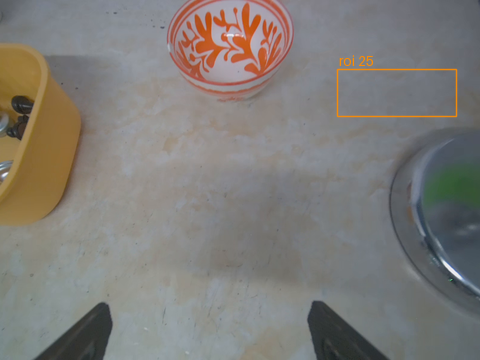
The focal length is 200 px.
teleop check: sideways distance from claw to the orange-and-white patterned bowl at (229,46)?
0.7 inches to the right
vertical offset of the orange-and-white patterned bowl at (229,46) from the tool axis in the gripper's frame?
4.7 inches up
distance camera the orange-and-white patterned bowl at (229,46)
9.0 inches
